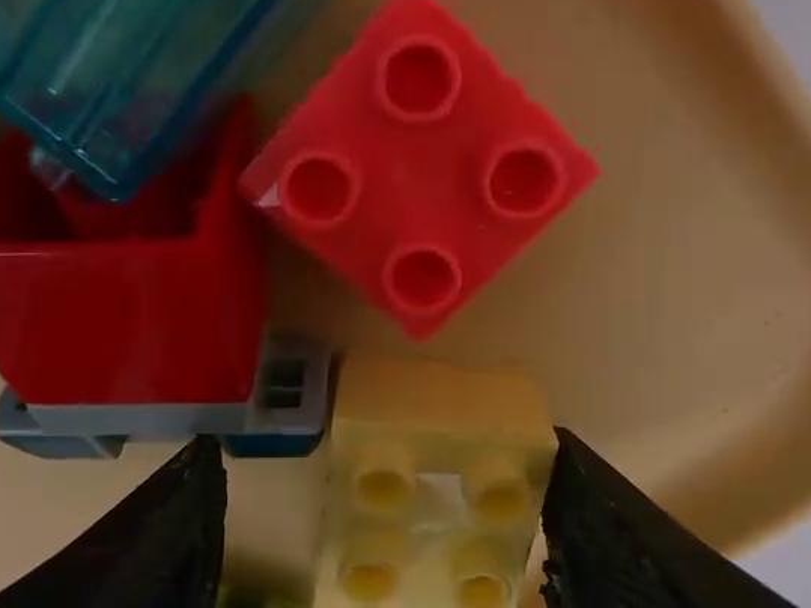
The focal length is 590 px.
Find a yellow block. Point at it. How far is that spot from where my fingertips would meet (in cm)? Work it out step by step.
Where the fingertips would meet: at (371, 465), depth ≈ 9.5 cm
Yellow block: at (441, 410), depth ≈ 8.7 cm
Forward = object depth − fingertip depth = 8.7 − 9.5 = -0.8 cm
Right of the fingertips ≈ 1.0 cm
Down from the fingertips ≈ -1.1 cm
Total distance = √(forward² + right² + down²) = √((-0.8)² + 1.0² + (-1.1)²) = 1.7 cm
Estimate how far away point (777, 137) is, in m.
0.085
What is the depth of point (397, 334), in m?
0.099
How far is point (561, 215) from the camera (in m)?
0.092
